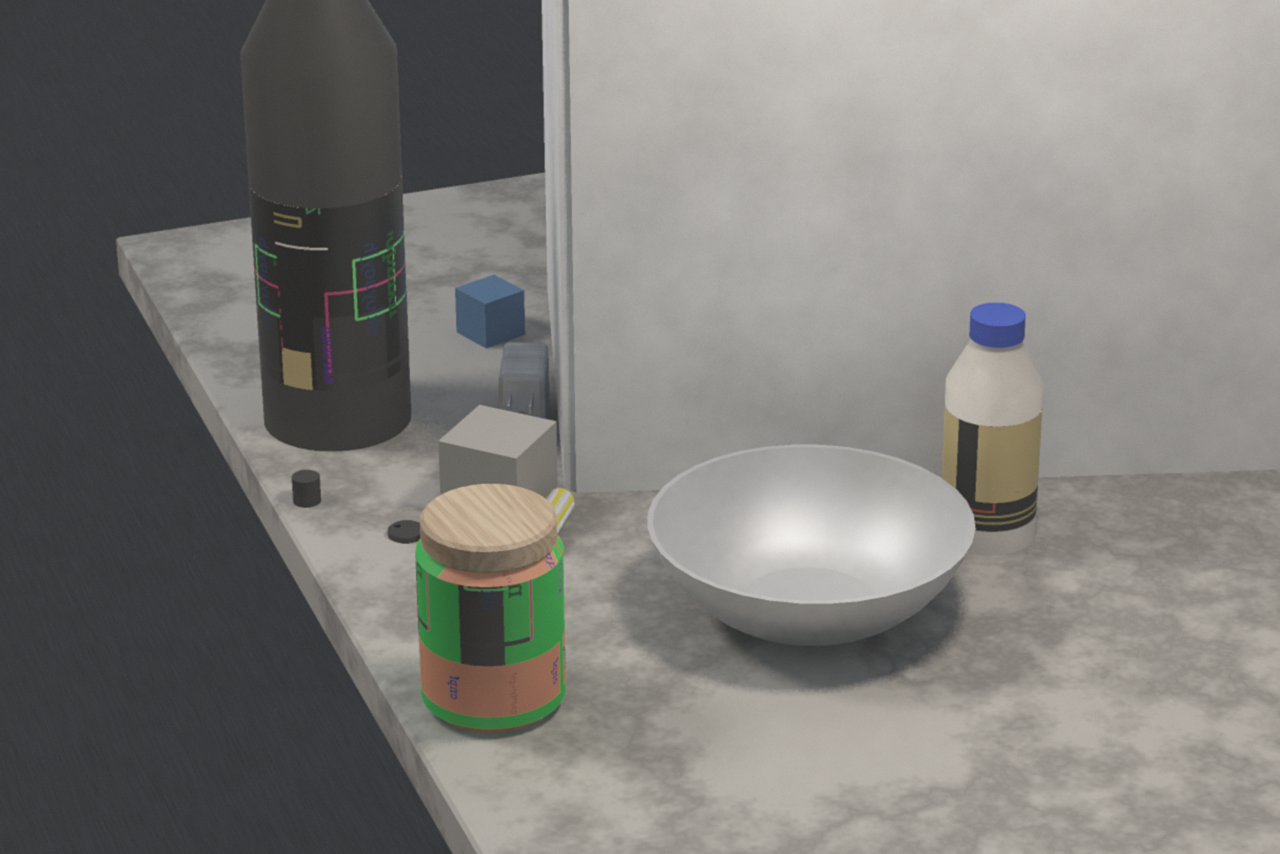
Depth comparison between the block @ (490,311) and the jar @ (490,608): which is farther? The block.
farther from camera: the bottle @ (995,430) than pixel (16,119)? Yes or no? No.
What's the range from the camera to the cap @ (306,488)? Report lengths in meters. 1.88m.
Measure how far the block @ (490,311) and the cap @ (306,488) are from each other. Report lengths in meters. 0.23m.
